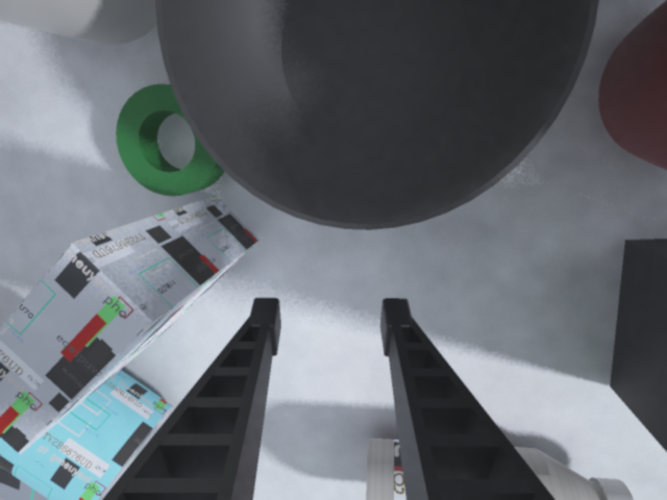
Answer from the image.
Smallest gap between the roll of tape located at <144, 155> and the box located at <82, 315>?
0.6cm.

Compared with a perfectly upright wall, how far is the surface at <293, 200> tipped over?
5 deg.

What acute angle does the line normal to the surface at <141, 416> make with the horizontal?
6 deg.

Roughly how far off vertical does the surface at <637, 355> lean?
0 deg.

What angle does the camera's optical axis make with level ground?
73 deg.

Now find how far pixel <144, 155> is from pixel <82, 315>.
11.5cm.

